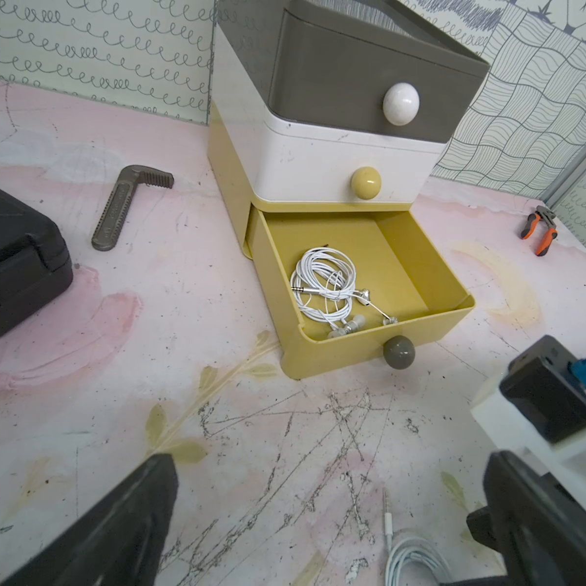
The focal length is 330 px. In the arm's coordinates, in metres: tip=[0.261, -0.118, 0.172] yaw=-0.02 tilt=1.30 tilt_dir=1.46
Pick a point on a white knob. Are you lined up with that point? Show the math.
White knob: pixel (400, 102)
Going straight down, the gripper lands at: (253, 567)
Gap right in the image: about 0.046 m
Gap up in the image: about 0.243 m
Image right, in the arm's axes = (cos(yaw), sin(yaw)) = (cos(-0.02), sin(-0.02)) = (1.000, -0.020)
Image up, in the arm's axes = (-sin(yaw), cos(yaw)) = (0.020, 1.000)
Move = gap right * image right + gap up * image up = 0.046 * (1.000, -0.020) + 0.243 * (0.020, 1.000) = (0.051, 0.242) m
Goal = tip + move = (0.261, -0.118) + (0.051, 0.242) = (0.312, 0.124) m
Distance to move = sqrt(0.051^2 + 0.242^2) = 0.247 m
Lined up (within 0.02 m)? 0.247 >= 0.02, so no
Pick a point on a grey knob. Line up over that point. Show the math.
Grey knob: pixel (397, 348)
Going straight down, the gripper lands at: (253, 567)
Gap right in the image: about 0.098 m
Gap up in the image: about 0.141 m
Image right, in the arm's axes = (cos(yaw), sin(yaw)) = (cos(-0.02), sin(-0.02)) = (1.000, -0.020)
Image up, in the arm's axes = (-sin(yaw), cos(yaw)) = (0.020, 1.000)
Move = gap right * image right + gap up * image up = 0.098 * (1.000, -0.020) + 0.141 * (0.020, 1.000) = (0.101, 0.139) m
Goal = tip + move = (0.261, -0.118) + (0.101, 0.139) = (0.362, 0.021) m
Distance to move = sqrt(0.101^2 + 0.139^2) = 0.172 m
Lined up before the move (within 0.02 m)? 0.172 >= 0.02, so no
